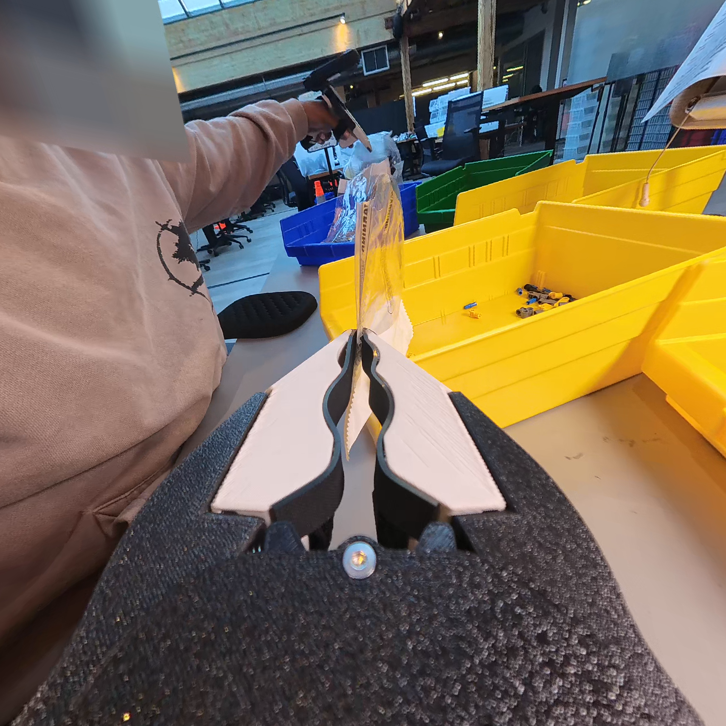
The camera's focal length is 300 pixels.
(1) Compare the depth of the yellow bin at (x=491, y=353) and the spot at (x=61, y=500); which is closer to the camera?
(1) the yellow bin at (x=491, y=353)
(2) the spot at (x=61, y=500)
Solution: (1) the yellow bin at (x=491, y=353)
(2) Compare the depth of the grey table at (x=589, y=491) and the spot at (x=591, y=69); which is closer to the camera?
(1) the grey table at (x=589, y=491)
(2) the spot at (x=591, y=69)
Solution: (1) the grey table at (x=589, y=491)
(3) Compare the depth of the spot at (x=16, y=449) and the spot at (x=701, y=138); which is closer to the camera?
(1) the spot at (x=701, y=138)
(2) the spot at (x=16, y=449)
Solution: (2) the spot at (x=16, y=449)
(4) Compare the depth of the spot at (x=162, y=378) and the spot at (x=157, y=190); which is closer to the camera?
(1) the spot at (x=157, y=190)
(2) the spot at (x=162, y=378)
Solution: (2) the spot at (x=162, y=378)
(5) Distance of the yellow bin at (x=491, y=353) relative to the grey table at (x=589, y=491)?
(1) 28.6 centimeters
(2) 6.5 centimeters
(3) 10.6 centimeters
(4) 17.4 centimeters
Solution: (3) 10.6 centimeters
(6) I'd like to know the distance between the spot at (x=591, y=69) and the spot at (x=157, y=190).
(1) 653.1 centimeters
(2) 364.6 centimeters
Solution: (1) 653.1 centimeters
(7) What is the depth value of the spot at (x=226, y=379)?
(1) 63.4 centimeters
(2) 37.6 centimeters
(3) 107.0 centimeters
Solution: (2) 37.6 centimeters
